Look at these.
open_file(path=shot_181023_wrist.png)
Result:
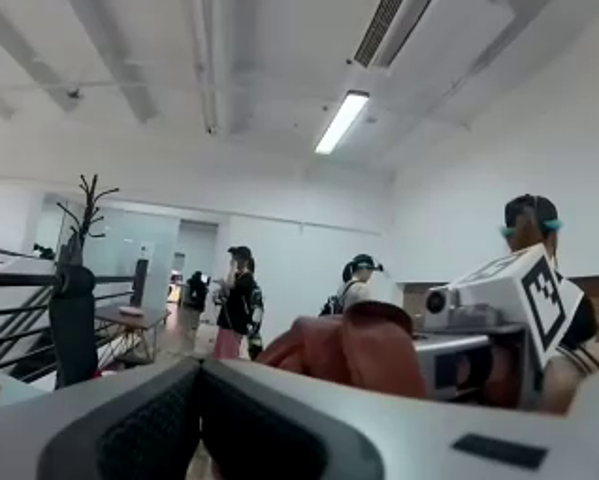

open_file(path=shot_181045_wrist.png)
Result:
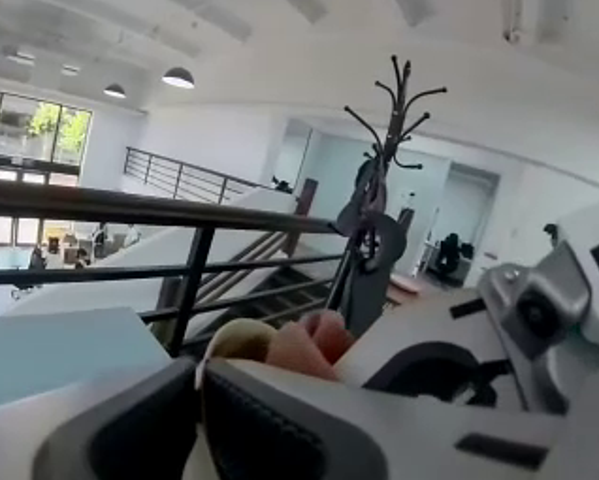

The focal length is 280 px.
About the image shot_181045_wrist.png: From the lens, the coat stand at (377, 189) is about 3.4 feet away.
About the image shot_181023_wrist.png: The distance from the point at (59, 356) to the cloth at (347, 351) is 4.5 feet.
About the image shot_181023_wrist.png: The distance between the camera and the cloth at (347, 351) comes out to 0.5 feet.
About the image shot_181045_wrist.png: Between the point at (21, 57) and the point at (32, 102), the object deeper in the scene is the point at (32, 102).
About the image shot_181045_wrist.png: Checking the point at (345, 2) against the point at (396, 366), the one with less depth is the point at (396, 366).
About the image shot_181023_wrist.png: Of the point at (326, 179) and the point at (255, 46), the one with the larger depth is the point at (326, 179).
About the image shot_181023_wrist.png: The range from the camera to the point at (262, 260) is 13.7 feet.
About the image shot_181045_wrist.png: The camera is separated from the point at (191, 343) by 3.5 feet.
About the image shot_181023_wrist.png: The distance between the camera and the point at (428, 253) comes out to 12.2 feet.
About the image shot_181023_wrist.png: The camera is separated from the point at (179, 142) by 13.4 feet.
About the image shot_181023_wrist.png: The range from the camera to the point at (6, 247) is 10.5 feet.
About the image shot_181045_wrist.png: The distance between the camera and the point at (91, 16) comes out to 10.1 feet.
